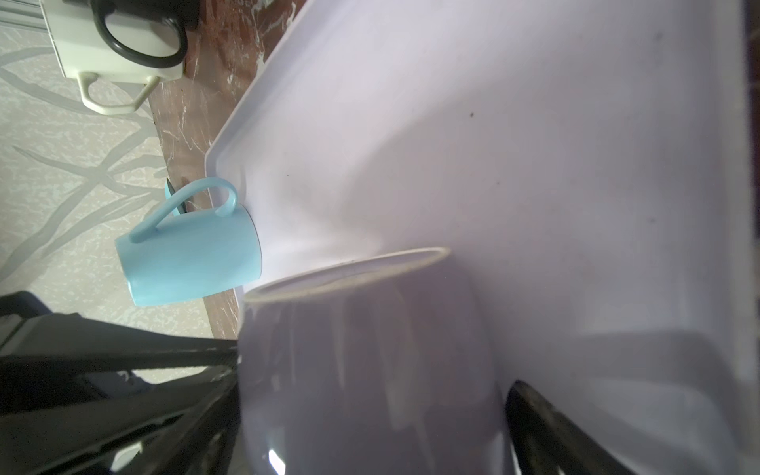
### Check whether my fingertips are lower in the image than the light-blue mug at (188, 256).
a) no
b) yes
b)

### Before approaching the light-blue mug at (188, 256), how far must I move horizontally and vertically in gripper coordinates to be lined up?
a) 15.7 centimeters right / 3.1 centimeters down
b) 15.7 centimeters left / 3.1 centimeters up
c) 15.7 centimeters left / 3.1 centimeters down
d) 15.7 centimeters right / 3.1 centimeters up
c)

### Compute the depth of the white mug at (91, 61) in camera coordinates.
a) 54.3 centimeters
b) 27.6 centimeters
b)

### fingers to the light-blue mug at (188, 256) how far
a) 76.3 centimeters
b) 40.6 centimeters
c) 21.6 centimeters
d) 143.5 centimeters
c)

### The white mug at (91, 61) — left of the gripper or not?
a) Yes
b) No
a)

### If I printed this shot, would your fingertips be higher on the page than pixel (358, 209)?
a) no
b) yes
a)

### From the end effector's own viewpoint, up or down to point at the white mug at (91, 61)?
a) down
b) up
b)

